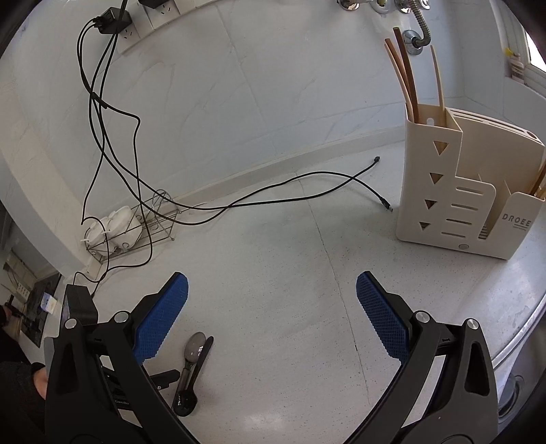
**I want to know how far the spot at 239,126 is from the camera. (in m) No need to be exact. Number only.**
0.39

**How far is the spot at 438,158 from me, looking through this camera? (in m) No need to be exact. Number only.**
0.15

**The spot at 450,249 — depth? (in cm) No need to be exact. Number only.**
21

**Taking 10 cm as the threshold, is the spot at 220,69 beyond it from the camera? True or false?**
True.

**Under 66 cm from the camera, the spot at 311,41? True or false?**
True.

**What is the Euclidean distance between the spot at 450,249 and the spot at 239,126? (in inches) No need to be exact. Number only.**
17

